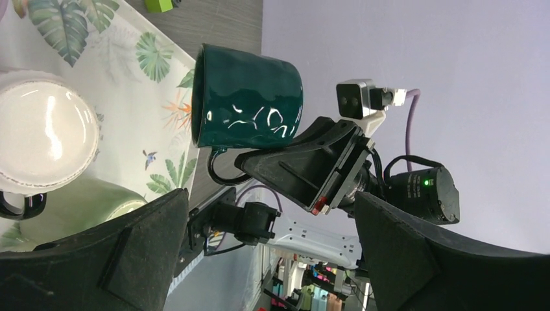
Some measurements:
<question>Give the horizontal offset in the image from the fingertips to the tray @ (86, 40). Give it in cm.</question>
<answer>20.2 centimetres to the left</answer>
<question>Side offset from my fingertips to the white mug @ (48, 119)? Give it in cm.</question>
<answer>15.0 centimetres to the left</answer>
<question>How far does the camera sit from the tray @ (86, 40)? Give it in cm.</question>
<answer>30.2 centimetres</answer>
